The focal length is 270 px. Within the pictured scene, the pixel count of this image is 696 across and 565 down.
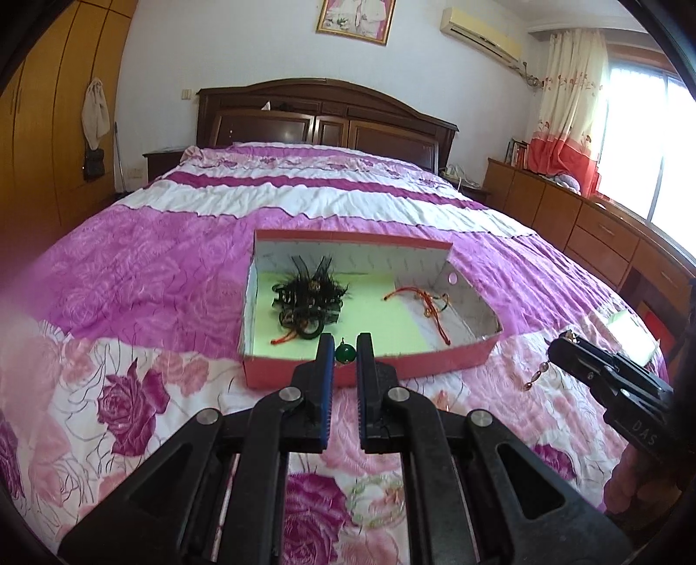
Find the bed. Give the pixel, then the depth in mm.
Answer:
(174, 261), 326 mm

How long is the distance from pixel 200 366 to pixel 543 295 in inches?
24.38

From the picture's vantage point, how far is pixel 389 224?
2.079 ft

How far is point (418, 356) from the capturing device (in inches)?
8.84

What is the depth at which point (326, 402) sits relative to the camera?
0.077m

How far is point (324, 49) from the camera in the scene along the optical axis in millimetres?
1439

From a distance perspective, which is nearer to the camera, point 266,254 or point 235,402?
point 235,402

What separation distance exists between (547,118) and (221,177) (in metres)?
2.443

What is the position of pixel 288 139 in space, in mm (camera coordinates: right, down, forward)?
(-389, -973, 1679)

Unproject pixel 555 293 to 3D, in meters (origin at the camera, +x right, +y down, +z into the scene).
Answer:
(0.486, 0.035, 0.470)

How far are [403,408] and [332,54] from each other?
219.8 cm

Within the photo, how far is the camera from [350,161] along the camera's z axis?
1343mm

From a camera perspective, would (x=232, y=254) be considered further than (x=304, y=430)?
Yes

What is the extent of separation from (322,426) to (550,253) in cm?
96.6

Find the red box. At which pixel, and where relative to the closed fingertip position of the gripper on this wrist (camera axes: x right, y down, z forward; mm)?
(272, 373), offset (-59, 45, 76)

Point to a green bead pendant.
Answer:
(347, 352)

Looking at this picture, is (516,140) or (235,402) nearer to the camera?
(235,402)

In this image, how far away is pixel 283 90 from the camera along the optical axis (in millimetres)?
1551

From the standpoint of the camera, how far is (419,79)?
1647 millimetres

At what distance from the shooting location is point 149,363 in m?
0.199
